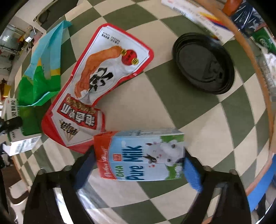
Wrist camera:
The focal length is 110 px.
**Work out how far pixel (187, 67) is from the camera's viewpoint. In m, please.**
Looks like 0.109 meters.

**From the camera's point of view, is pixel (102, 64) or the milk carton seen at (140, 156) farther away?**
Pixel (102, 64) is further away.

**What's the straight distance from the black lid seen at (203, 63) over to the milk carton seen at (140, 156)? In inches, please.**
Straight line: 5.4 inches.

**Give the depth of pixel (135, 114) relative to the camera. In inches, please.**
Somewhere near 4.8 inches.

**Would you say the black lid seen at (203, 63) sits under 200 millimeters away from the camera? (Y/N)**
Y.

